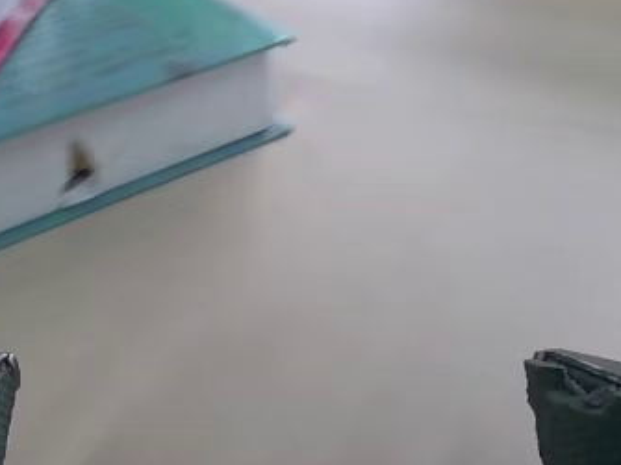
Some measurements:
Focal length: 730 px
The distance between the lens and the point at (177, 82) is 21.2 cm.
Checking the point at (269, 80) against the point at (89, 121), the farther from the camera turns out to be the point at (269, 80).
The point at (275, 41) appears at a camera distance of 22.6 cm.
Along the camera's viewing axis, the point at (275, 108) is 26.0 cm out.
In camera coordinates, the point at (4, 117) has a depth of 18.7 cm.
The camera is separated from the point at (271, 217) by 20.8 cm.
